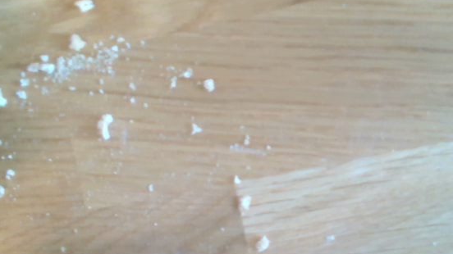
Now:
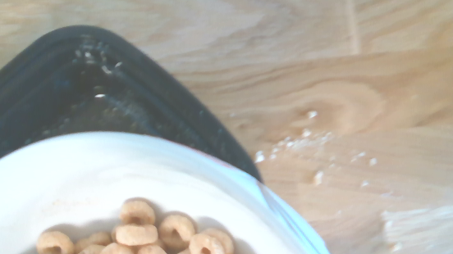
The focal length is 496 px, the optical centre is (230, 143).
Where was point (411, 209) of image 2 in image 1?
[289, 169]
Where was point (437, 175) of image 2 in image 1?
[342, 98]
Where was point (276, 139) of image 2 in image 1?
[27, 62]
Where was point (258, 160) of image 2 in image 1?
out of view
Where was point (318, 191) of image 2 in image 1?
[111, 151]
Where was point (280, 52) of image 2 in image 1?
out of view
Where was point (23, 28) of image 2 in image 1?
out of view
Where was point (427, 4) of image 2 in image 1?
out of view
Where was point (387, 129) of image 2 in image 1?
[237, 15]
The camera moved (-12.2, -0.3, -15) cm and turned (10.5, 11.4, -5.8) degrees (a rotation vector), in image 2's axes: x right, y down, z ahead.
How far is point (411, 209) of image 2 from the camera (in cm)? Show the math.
In image 1: (289, 169)
Lens distortion: small
With the camera's turn undone = (289, 169) rotated by (-10.5, -11.4, 5.8) degrees = (182, 263)
Shift in x = 182 - 411 = -229 px
Pixels from centre = 182 - 230 = -48 px
Depth = (focal length * move right - pixels from centre * move ahead) / shift = (496 * (-12.2) - (-48) * (-15)) / (-229) = (-6051.2 - 720) / (-229) = -6771.2 / (-229) = 29.6 cm
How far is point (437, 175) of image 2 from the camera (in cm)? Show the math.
In image 1: (342, 98)
Lens distortion: small
With the camera's turn undone = (342, 98) rotated by (-10.5, -11.4, 5.8) degrees = (241, 196)
Shift in x = 241 - 437 = -196 px
Pixels from centre = 241 - 230 = 11 px
Depth = (focal length * move right - pixels from centre * move ahead) / shift = (496 * (-12.2) - 11 * (-15)) / (-196) = (-6051.2 - (-165)) / (-196) = -5886.2 / (-196) = 30.0 cm
